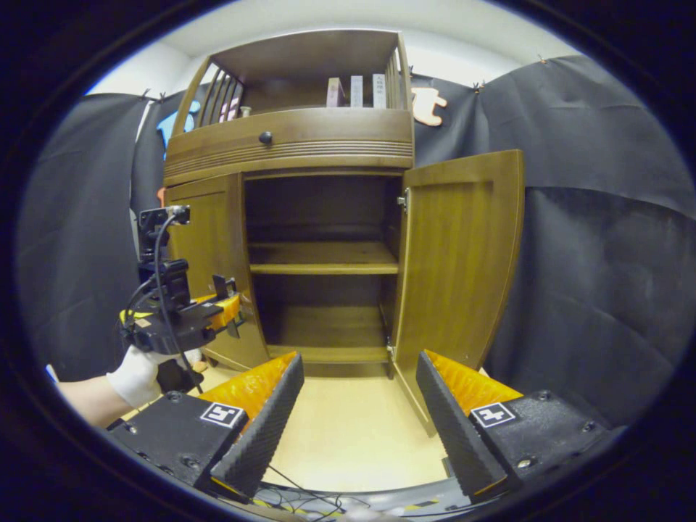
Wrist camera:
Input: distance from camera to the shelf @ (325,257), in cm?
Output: 57.7 cm
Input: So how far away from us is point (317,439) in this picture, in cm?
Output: 37.0 cm
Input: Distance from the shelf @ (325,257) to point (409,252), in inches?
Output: 9.0 in
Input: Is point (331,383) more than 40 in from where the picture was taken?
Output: no
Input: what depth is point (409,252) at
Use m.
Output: 0.432 m
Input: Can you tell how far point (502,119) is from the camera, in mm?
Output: 738 mm
